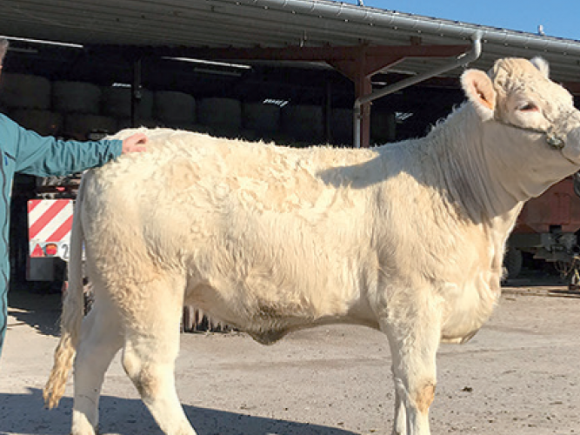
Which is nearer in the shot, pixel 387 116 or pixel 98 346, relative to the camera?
pixel 98 346

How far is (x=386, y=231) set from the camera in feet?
12.7

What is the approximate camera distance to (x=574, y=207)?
14.7m

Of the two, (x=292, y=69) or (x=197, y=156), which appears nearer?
(x=197, y=156)

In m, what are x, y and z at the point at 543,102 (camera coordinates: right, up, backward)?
(1.17, 0.53, -3.60)

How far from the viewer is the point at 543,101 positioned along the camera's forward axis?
11.8 feet

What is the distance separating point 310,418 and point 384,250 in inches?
64.5

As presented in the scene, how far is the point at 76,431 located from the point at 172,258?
44.2 inches

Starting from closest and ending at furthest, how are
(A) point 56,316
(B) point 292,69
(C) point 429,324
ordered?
(C) point 429,324, (A) point 56,316, (B) point 292,69

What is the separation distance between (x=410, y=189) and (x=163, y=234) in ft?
4.15

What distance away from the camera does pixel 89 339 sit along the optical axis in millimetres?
4254

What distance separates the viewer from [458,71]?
16.0 m

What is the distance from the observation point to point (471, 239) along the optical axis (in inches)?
155

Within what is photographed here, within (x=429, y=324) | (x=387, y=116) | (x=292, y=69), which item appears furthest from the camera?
(x=387, y=116)

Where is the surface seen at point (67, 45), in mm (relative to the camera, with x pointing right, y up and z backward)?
(-4826, 3727, -17185)

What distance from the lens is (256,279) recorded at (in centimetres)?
390

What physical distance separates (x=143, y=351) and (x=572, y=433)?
2560 mm

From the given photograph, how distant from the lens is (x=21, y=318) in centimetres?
990

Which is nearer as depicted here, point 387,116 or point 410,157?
point 410,157

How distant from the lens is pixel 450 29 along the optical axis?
11.9m

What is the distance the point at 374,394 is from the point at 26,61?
16406 mm

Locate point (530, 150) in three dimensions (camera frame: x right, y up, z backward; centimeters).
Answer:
(113, 31, -367)

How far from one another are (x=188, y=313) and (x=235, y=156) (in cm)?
467
